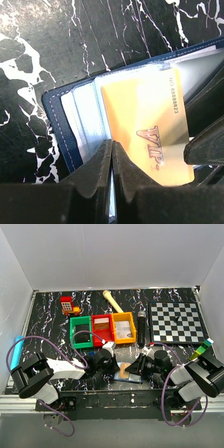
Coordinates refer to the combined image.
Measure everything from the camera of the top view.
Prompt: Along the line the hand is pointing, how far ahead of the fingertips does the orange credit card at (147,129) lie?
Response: 1.2 cm

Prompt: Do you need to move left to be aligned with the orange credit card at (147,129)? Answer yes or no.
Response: No

